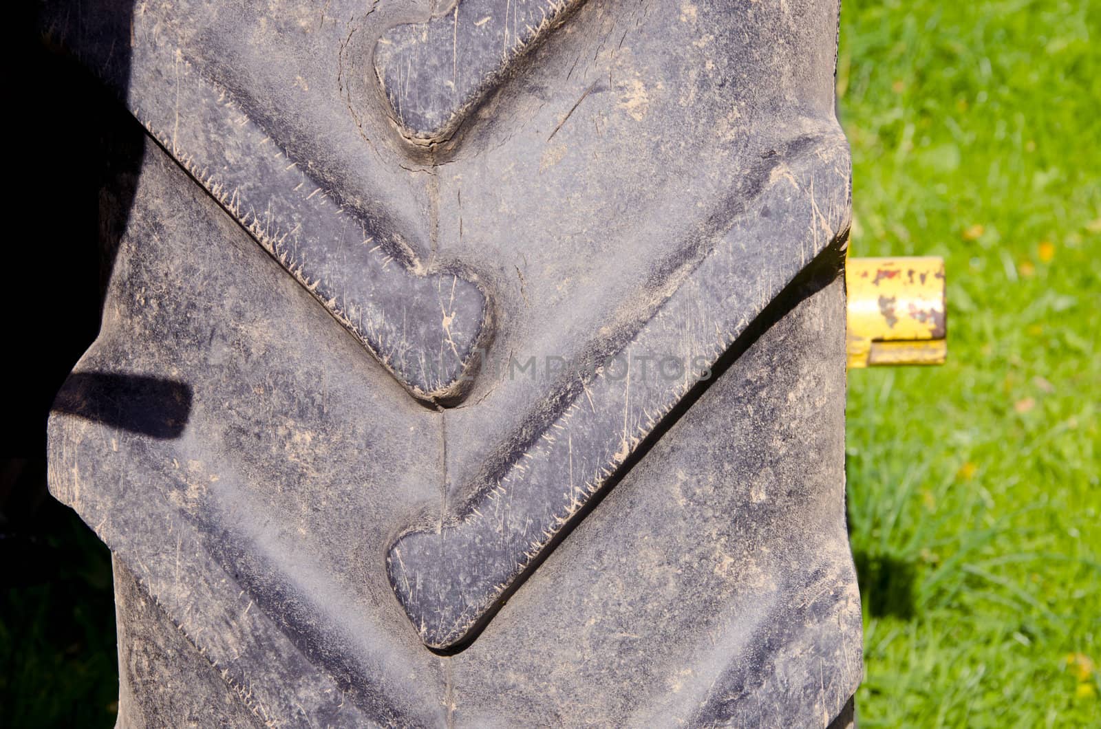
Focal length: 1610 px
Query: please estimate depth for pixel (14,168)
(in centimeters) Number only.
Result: 96.4
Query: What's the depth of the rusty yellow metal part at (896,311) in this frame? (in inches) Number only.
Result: 41.8
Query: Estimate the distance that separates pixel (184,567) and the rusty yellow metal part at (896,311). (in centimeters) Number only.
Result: 48.8
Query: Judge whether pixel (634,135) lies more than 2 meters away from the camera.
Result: no
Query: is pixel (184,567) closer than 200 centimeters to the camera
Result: yes
